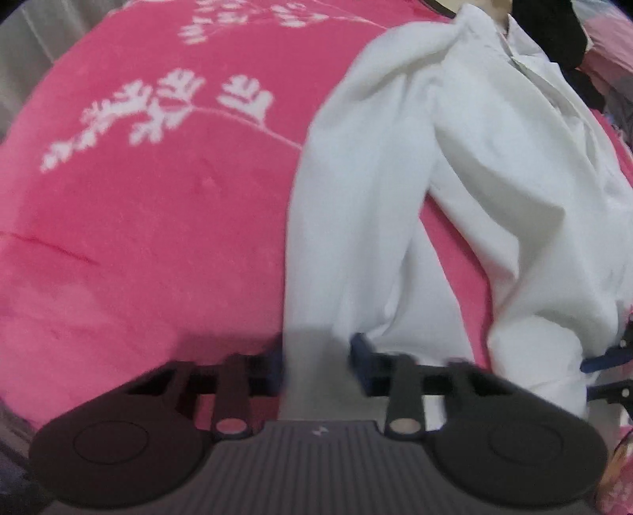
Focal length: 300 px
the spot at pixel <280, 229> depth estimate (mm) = 152
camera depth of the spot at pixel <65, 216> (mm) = 132
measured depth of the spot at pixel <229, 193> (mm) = 152
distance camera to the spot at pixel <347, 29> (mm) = 187
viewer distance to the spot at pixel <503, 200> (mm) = 163
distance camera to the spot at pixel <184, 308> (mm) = 137
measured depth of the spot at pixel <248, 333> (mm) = 140
